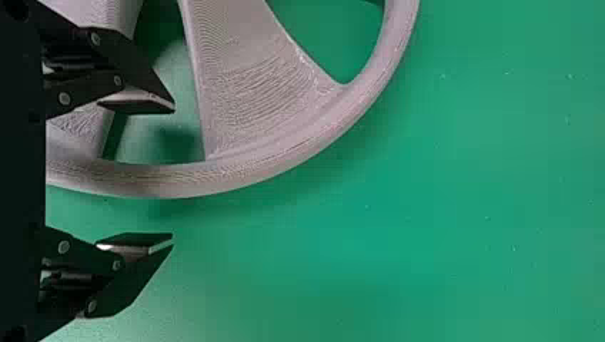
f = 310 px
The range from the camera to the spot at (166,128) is 194 mm.
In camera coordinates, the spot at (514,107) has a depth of 252 mm.
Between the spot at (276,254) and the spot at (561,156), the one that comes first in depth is the spot at (276,254).
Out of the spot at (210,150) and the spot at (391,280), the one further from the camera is the spot at (391,280).
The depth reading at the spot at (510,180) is 244 mm.
